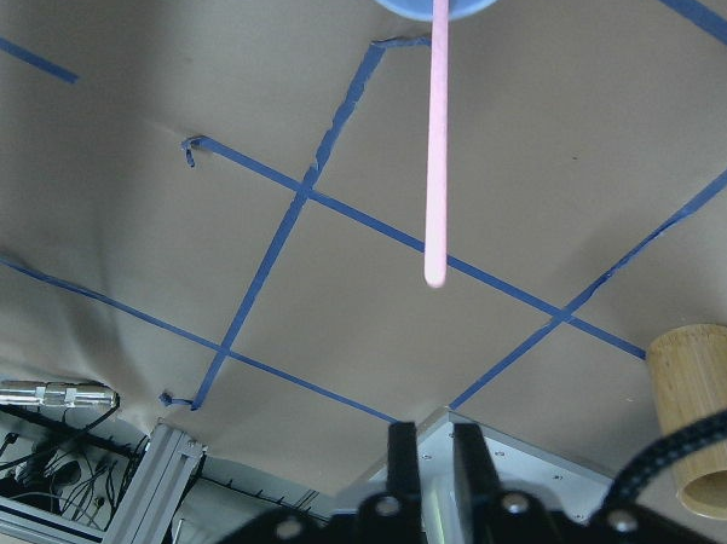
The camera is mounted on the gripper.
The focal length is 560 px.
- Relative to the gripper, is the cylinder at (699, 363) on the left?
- Nope
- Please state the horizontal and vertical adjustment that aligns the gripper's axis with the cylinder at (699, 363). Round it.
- 23 cm right; 5 cm down
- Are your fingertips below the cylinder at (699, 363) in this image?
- Yep
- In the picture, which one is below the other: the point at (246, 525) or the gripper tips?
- The point at (246, 525)
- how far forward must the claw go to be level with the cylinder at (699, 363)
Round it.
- About 28 cm
